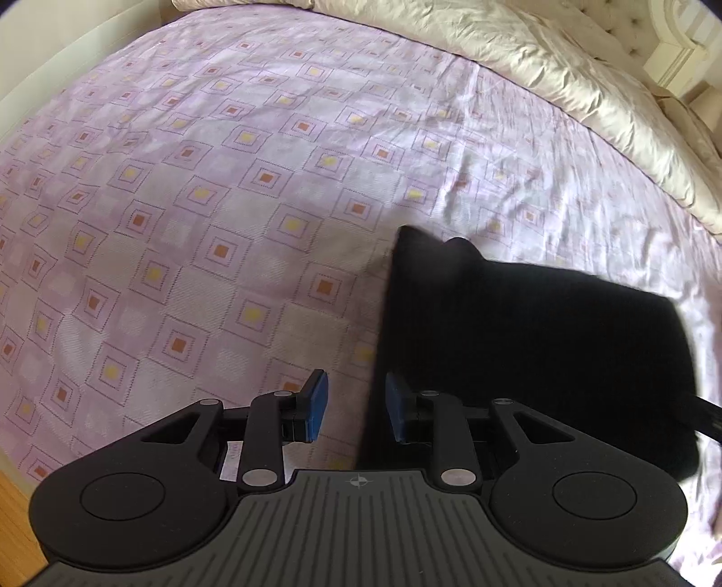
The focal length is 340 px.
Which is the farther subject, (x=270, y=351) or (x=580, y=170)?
(x=580, y=170)

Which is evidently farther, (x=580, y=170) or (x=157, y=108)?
(x=580, y=170)

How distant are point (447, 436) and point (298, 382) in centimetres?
15.9

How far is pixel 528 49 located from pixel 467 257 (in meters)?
0.527

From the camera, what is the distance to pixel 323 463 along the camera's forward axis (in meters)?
0.201

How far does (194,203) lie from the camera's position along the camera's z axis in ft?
0.835

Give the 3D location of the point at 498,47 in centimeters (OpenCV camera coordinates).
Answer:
(24.9, -45.5, 43.3)

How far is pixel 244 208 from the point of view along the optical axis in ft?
0.859

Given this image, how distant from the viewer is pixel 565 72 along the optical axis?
439mm

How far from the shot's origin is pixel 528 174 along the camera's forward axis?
36.1cm

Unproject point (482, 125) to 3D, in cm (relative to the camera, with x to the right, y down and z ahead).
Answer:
(16.4, -23.4, 38.2)

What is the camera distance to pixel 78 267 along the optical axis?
21.2cm

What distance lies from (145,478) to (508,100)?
0.618 metres

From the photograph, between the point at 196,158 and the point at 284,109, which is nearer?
the point at 196,158

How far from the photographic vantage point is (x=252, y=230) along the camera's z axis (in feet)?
0.839

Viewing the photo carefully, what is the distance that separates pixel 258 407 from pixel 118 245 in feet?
0.763

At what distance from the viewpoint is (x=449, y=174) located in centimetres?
32.6
